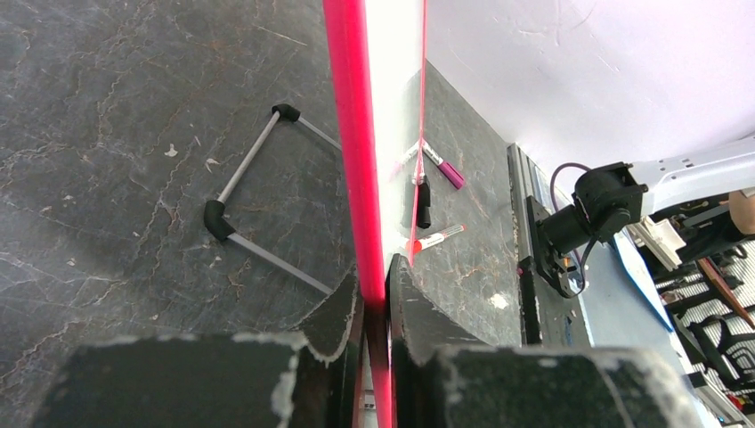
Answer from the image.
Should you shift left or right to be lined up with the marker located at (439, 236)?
right
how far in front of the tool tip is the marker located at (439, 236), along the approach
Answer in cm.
14.8
